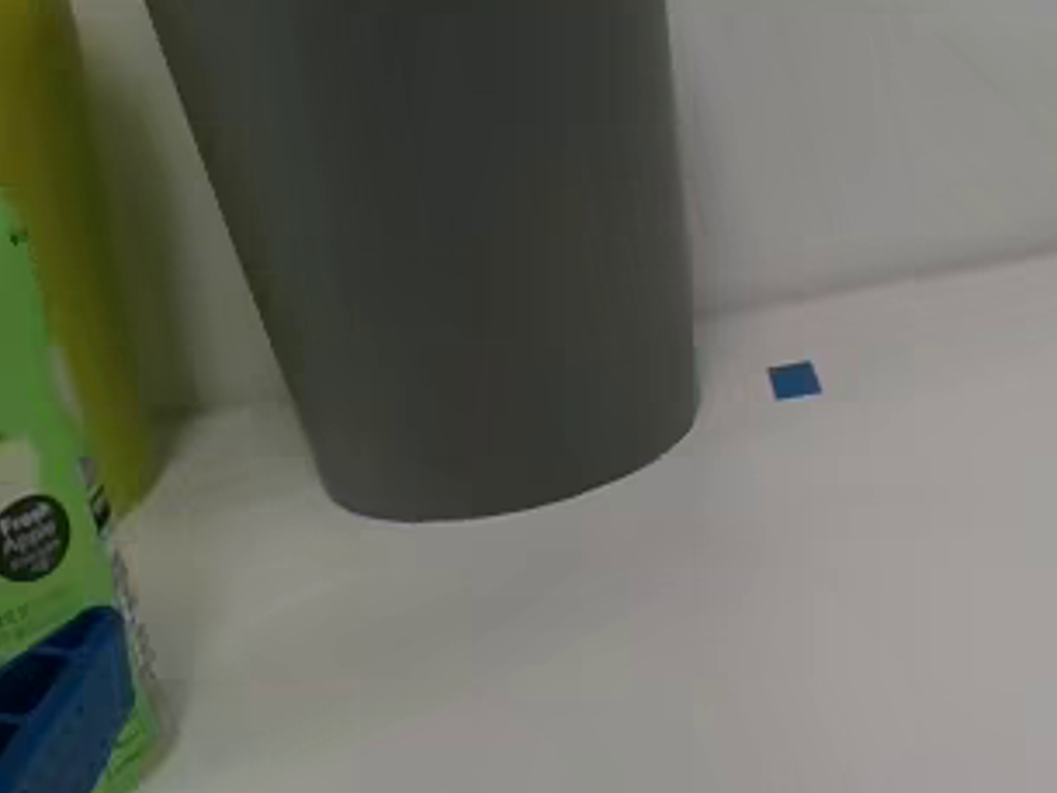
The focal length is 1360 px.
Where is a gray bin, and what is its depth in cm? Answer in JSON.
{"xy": [448, 161], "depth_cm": 44.9}
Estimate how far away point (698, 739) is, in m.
0.341
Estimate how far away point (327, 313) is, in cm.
47.5
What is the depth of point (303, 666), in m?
0.410
